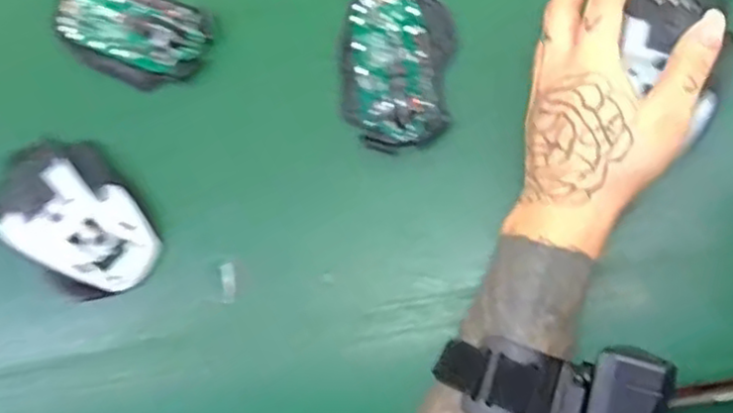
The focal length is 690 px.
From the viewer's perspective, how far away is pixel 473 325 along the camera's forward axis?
0.327 meters

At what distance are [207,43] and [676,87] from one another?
0.989 ft

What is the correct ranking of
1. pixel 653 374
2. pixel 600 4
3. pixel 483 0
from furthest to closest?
pixel 483 0
pixel 600 4
pixel 653 374

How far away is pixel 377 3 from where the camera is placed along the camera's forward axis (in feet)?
1.445

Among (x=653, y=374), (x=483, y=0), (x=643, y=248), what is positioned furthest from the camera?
(x=483, y=0)

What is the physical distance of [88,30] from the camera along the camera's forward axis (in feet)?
1.602

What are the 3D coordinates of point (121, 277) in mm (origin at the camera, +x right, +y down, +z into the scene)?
(-143, 40, 440)

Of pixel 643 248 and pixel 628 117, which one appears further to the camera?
pixel 643 248

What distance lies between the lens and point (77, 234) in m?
0.435

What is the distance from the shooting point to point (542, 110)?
1.133 ft

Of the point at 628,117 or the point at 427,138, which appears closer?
the point at 628,117

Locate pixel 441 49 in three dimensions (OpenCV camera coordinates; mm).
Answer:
(49, -101, 429)

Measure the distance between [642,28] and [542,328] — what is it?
186 millimetres

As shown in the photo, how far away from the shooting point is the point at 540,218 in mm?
327

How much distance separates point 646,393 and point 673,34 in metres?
0.196

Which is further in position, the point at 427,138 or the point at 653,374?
the point at 427,138

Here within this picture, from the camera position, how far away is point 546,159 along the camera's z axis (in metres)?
0.337

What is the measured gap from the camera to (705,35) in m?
0.323

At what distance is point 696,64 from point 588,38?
2.19 inches

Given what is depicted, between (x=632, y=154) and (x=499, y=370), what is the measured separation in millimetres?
120

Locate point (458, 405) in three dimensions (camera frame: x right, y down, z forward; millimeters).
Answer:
(43, 88, 314)

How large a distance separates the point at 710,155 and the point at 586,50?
0.138m

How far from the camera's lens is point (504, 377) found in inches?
12.00
